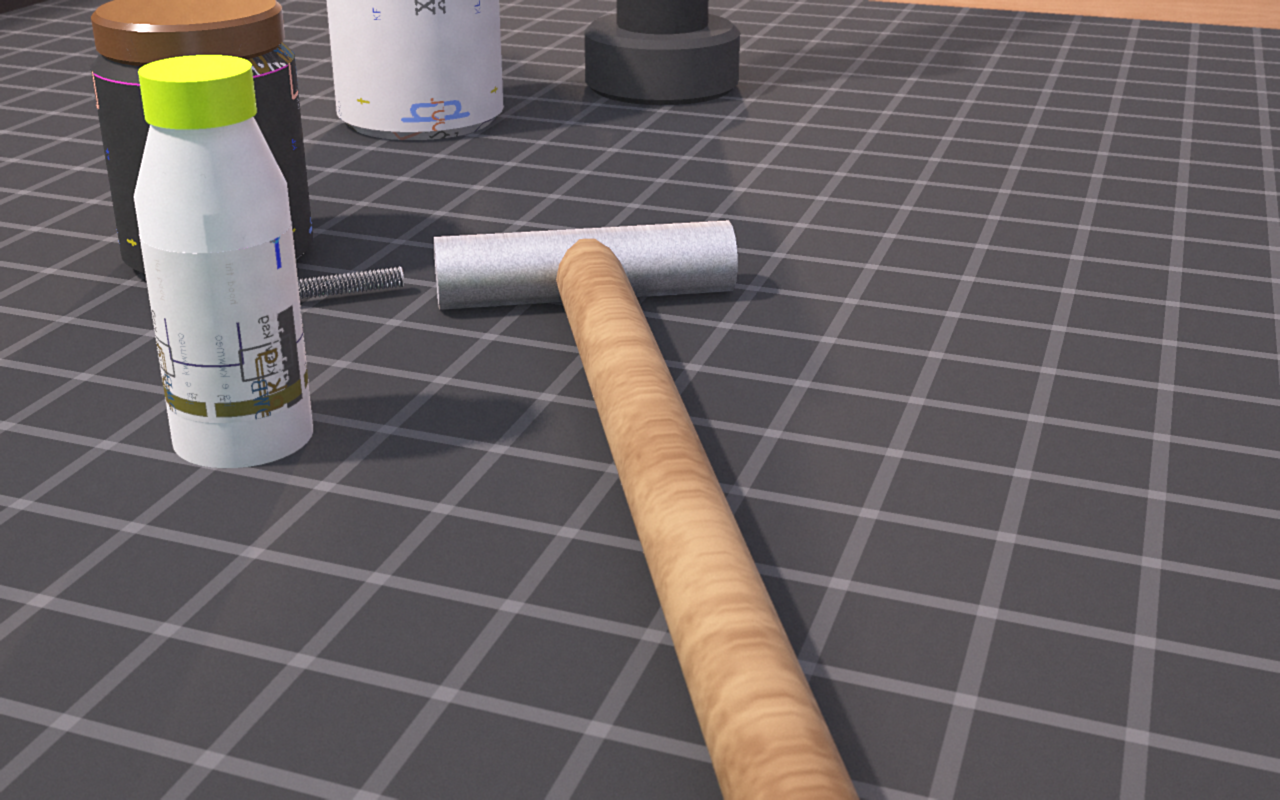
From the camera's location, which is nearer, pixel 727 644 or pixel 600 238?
pixel 727 644

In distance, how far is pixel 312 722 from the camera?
33.3cm

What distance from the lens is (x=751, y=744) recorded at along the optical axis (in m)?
0.291

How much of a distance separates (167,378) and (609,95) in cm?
42.6

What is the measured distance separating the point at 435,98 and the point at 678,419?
1.207 ft

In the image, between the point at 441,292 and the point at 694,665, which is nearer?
the point at 694,665

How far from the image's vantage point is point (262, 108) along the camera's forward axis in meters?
0.544

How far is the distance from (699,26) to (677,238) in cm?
30.1

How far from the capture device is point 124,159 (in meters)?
0.544

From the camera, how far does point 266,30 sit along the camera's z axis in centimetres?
54.1

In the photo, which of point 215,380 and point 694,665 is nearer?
point 694,665

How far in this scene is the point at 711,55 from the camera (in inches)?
31.35

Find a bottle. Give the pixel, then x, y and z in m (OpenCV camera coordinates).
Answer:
[220,267], at (-0.116, -0.037, 0.412)

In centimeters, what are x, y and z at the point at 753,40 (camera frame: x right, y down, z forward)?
(7.2, -22.9, 94.4)

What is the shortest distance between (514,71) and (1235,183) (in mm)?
406

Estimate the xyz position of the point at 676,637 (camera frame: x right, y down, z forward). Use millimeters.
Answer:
(8, 54, 337)

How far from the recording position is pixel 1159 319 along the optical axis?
1.773 feet

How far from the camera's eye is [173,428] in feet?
1.453
